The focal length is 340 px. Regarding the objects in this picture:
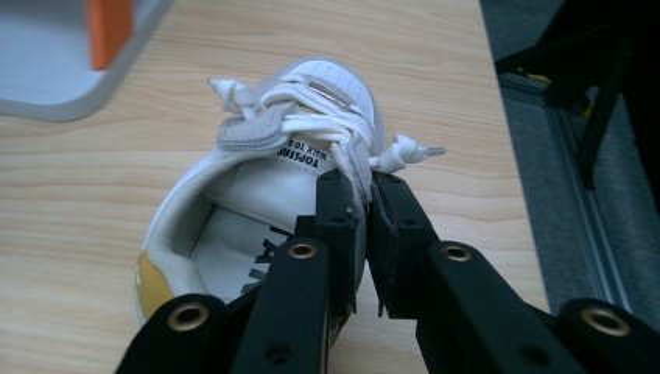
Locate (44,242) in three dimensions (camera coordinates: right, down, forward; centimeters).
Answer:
(-12.5, 2.4, 14.8)

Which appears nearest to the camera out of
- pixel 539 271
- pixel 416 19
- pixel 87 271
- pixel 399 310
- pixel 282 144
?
pixel 399 310

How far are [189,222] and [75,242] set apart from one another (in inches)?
3.10

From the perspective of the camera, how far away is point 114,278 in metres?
0.144

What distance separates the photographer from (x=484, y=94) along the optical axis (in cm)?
23.3

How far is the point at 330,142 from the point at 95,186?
0.129m

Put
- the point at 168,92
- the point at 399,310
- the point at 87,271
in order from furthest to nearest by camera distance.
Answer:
the point at 168,92 > the point at 87,271 > the point at 399,310

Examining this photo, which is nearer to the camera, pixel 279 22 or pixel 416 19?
pixel 279 22

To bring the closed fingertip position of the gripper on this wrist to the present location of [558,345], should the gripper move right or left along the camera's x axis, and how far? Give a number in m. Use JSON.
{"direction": "right", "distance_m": 0.026}

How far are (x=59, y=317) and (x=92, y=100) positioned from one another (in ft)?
0.367

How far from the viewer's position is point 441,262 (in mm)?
70

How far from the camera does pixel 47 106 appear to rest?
6.71 inches

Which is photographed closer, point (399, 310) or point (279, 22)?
point (399, 310)

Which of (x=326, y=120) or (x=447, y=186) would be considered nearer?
(x=326, y=120)

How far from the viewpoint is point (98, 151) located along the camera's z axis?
174 millimetres

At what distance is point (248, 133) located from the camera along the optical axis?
100mm

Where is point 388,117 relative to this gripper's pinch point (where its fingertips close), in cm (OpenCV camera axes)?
(2.8, -5.2, 9.9)

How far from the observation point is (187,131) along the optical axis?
7.38 inches

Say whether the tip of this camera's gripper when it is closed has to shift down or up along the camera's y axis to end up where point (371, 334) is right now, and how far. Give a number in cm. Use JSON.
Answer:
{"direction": "down", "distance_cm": 5.4}

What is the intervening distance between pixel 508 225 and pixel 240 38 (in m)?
0.207

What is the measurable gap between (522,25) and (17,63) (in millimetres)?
1764

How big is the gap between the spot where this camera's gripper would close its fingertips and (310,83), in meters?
0.049

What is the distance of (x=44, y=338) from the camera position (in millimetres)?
130

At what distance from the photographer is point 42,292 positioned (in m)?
0.138

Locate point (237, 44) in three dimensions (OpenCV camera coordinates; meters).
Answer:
(-0.062, -0.098, 0.229)

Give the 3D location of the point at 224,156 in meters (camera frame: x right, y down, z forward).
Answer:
(-0.031, -0.009, 0.102)
